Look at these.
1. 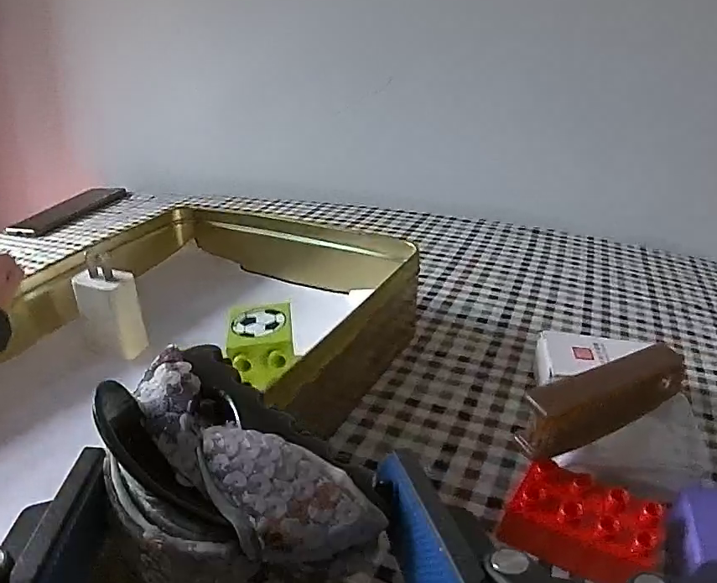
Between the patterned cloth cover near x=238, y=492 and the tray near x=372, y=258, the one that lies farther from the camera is the tray.
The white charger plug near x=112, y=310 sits 251 mm from the camera.
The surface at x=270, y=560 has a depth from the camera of 86 mm.
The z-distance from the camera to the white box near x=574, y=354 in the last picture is 240 mm.
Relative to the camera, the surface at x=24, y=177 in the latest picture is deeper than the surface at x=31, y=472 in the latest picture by 558 mm.
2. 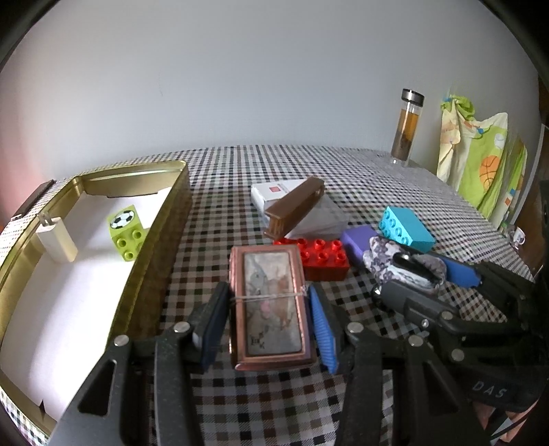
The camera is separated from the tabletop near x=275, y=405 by 88 mm.
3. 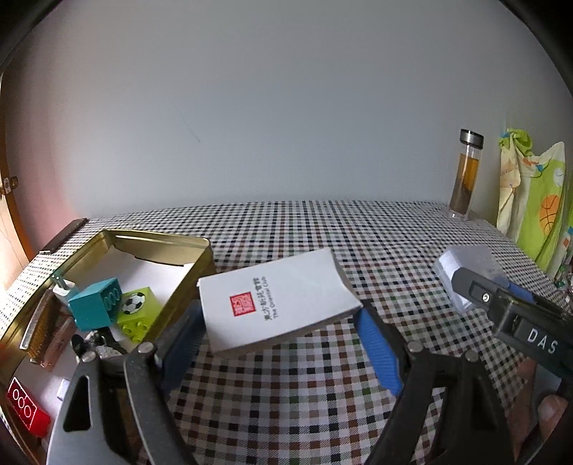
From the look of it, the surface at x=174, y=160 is 398 mm from the camera.
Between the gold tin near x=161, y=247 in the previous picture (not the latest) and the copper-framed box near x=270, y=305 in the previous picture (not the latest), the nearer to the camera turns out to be the copper-framed box.
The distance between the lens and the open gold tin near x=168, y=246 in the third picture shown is 236 mm.
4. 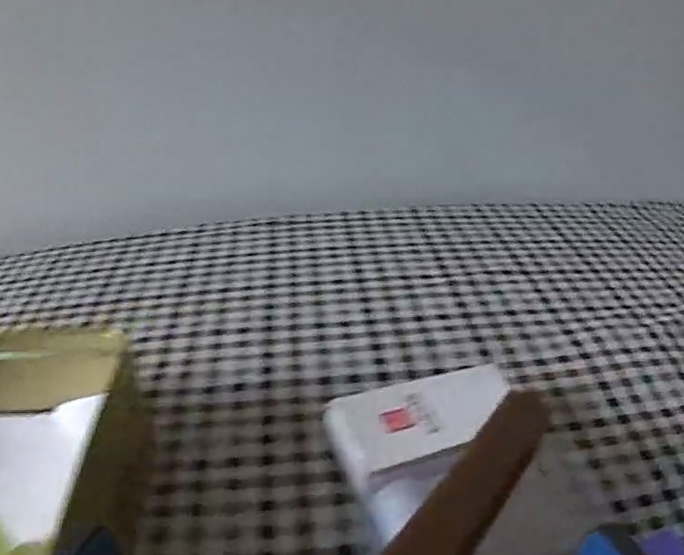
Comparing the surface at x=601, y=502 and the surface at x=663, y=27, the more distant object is the surface at x=663, y=27.
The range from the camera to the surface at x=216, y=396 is 252 mm.
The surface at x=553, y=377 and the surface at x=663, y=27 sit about 374 mm from each other.
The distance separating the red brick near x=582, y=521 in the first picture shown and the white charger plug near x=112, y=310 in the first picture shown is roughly 243 mm.
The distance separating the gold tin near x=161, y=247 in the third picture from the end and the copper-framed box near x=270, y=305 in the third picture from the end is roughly 95 mm.
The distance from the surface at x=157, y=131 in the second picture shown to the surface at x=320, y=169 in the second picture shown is 361 mm.
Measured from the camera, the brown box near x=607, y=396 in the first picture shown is 173 mm away.
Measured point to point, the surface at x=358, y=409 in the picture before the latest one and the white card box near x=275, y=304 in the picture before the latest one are 108 mm apart.
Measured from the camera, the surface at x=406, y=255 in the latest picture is 376 mm away.
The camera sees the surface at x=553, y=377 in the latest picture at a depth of 261 mm.
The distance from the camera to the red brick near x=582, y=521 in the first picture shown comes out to 156 mm.
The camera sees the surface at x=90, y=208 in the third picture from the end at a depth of 207 mm.
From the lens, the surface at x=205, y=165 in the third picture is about 410 mm away.
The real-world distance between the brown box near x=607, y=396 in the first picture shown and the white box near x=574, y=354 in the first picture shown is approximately 69 mm.
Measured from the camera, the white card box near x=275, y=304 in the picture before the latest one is 99 mm away.
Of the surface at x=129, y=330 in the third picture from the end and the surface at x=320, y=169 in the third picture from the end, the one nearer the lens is the surface at x=129, y=330 in the third picture from the end.
